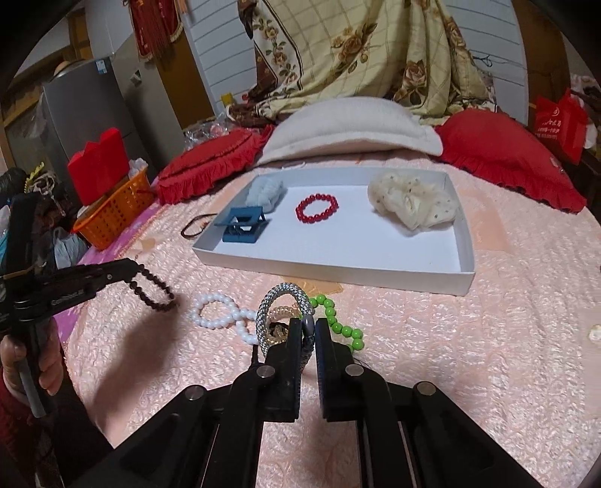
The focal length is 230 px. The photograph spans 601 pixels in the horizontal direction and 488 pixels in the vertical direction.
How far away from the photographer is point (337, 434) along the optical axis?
0.445 feet

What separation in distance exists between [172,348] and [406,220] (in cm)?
30.5

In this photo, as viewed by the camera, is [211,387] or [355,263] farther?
[355,263]

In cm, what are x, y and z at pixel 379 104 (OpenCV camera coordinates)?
(17.1, -36.2, 40.2)

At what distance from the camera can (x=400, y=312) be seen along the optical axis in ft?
0.637

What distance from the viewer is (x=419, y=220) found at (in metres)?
0.243

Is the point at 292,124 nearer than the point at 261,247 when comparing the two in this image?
No

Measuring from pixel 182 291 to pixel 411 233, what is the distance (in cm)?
30.4

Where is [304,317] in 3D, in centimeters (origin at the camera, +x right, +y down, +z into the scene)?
(0.1, 2.8, 12.5)

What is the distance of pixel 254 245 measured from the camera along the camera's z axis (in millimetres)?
309

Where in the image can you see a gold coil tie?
(280, 323)

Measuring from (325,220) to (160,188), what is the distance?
0.532m

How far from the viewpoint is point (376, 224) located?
27.9 cm

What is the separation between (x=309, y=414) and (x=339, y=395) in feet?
0.353

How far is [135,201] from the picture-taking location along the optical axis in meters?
0.570

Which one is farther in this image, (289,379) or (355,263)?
(355,263)

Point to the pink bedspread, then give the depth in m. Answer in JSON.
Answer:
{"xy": [488, 338], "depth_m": 0.147}

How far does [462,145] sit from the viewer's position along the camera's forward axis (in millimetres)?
337

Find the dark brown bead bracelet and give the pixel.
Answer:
[152,287]

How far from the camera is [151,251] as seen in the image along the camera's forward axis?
388 mm

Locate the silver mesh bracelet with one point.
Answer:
(282, 300)
